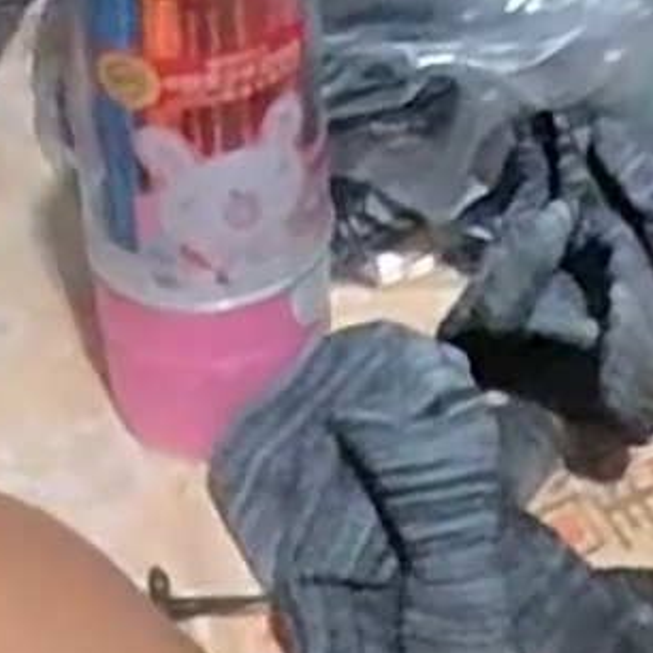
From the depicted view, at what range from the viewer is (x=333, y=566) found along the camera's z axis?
0.351 m

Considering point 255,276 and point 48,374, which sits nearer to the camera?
point 255,276

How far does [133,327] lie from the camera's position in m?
0.373

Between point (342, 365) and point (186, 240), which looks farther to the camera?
point (342, 365)

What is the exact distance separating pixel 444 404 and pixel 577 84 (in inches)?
3.97

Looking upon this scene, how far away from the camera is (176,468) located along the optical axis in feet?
1.323

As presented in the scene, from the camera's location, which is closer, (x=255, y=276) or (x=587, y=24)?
(x=255, y=276)

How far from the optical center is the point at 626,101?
0.414m

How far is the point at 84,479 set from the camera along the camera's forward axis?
405 mm

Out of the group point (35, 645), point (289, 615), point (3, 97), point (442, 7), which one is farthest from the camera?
point (3, 97)

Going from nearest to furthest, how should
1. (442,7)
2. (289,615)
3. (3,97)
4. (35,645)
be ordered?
(35,645) < (289,615) < (442,7) < (3,97)

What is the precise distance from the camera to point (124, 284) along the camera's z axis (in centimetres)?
36.3

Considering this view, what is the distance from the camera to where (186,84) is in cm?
31.6

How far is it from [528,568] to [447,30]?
13.7 cm

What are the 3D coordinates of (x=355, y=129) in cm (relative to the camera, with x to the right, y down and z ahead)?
(0.7, -5.1, 40.7)

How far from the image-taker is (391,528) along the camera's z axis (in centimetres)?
34.9

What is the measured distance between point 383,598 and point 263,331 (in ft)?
0.219

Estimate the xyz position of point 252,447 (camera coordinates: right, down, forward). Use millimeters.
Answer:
(-17, 28, 383)

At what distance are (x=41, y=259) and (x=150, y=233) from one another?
122 millimetres

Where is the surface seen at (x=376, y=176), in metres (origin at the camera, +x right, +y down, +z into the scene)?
(0.014, -0.041, 0.426)

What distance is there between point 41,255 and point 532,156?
14.5cm

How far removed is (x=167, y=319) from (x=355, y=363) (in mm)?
49

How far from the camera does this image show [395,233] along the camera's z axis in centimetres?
44.7
